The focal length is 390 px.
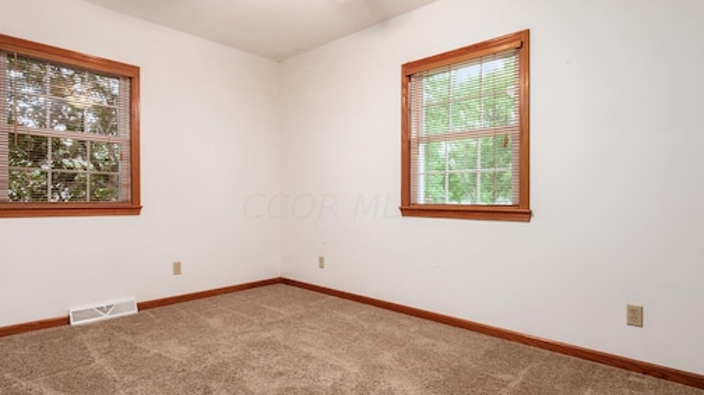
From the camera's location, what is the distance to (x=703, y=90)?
2103 millimetres

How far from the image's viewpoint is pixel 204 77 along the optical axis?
374cm

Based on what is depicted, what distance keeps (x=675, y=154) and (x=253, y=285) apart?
3.56 metres

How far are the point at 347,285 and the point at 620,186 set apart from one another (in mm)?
2314

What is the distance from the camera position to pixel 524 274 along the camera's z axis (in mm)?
2675

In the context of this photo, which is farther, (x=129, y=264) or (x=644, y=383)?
(x=129, y=264)

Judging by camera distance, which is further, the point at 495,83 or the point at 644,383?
the point at 495,83

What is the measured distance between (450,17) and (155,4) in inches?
90.0

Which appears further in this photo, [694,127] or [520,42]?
[520,42]

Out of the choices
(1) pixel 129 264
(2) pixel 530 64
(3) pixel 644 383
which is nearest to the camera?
(3) pixel 644 383

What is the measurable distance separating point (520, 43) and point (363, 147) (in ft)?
4.86

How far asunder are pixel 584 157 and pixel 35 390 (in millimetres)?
3242

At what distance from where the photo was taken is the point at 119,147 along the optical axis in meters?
3.22

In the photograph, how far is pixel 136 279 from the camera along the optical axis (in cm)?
325

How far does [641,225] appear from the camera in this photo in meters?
2.26

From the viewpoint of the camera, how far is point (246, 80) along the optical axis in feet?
13.5

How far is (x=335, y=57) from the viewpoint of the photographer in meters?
3.85

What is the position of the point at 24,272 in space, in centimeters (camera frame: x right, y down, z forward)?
(-234, 54, 267)

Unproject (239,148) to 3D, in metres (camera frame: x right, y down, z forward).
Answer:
(-1.18, -0.50, 4.04)

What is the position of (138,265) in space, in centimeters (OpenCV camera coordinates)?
(-184, 59, 327)

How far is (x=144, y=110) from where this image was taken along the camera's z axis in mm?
3317

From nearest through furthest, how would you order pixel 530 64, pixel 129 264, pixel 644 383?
pixel 644 383, pixel 530 64, pixel 129 264

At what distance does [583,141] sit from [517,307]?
114 cm
